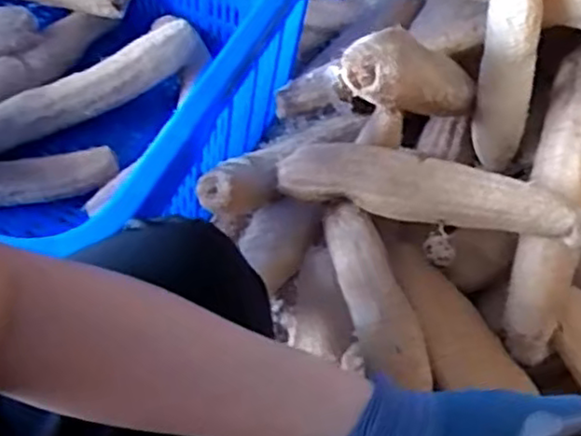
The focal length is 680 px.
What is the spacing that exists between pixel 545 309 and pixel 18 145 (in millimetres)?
720

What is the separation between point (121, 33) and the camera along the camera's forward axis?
3.539ft

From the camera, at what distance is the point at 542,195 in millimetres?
721

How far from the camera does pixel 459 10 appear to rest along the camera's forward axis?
90.5 centimetres

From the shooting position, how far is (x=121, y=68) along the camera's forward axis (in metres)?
0.96

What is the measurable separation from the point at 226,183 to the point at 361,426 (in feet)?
1.40

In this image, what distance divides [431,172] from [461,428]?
0.41 metres

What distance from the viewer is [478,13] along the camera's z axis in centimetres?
89.8

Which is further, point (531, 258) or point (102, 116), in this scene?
point (102, 116)

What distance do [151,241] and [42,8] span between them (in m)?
0.75

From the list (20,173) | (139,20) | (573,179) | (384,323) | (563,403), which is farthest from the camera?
(139,20)

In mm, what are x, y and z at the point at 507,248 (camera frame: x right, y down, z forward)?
(263, 37, 827)

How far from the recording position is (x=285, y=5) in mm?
654

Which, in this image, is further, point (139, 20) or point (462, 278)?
point (139, 20)

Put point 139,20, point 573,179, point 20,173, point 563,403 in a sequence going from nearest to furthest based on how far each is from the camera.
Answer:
point 563,403 < point 573,179 < point 20,173 < point 139,20

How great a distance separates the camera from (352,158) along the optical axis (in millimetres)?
755

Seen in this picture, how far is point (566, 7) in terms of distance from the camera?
2.646 ft

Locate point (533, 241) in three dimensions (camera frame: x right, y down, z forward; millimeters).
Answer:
(265, 25, 745)

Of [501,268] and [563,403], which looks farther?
[501,268]

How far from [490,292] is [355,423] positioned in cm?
53.4

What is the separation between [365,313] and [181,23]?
52.1 cm

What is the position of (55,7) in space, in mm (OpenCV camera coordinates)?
(-371, -332, 1075)

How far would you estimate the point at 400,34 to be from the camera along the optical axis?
29.12 inches
